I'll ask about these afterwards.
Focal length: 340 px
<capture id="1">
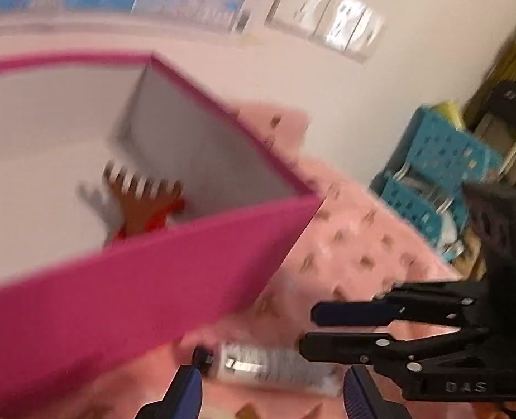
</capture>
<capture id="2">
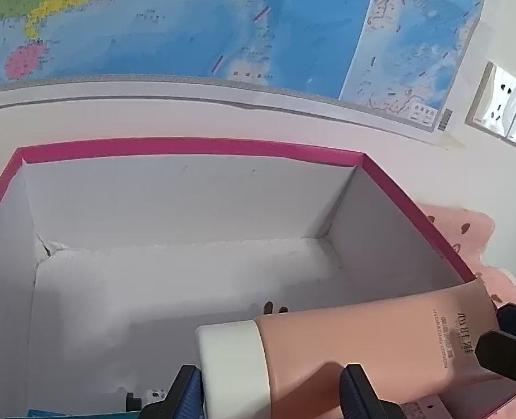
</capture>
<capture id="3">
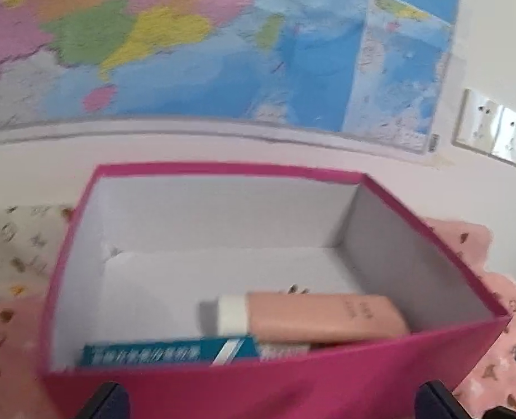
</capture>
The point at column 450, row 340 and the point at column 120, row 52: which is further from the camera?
The point at column 120, row 52.

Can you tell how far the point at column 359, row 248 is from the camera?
About 391 millimetres.

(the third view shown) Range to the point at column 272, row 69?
About 349 millimetres.

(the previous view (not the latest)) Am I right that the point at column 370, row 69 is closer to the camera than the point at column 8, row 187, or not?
No.

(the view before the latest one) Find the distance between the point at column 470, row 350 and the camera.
About 134 millimetres.

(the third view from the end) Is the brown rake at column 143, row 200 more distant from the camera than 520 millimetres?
No.

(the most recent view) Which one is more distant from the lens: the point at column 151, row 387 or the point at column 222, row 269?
The point at column 222, row 269.

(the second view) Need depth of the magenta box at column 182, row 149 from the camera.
About 253 millimetres.

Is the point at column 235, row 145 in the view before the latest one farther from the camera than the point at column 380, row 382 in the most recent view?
Yes.

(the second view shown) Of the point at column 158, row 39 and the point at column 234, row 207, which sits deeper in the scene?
The point at column 234, row 207.

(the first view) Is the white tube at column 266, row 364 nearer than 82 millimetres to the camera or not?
No.

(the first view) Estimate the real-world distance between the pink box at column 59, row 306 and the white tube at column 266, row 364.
About 132 millimetres.

